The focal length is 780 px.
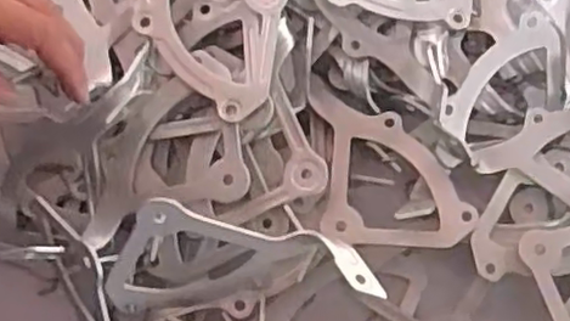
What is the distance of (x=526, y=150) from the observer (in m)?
0.460

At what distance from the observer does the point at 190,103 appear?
1.519ft

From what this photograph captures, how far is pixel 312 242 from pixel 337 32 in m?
0.135

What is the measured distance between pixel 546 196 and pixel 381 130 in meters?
0.111

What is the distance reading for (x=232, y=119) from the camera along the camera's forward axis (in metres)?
0.445

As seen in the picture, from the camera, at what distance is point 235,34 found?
1.639 ft

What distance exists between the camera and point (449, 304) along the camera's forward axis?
45.9 cm

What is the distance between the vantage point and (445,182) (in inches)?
17.82

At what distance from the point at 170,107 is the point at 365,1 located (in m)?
0.131

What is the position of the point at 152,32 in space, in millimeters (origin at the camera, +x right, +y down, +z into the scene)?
(-76, -74, 459)

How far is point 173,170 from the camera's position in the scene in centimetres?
46.9

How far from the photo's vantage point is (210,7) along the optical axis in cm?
46.7

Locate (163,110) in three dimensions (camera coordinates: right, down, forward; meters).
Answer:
(-0.070, -0.030, 0.464)

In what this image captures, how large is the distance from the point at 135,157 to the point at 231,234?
0.081 metres

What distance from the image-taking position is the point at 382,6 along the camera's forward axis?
0.463m

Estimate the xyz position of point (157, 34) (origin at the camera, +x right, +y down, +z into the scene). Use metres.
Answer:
(-0.073, -0.073, 0.459)

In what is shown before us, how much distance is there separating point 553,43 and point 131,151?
10.34 inches
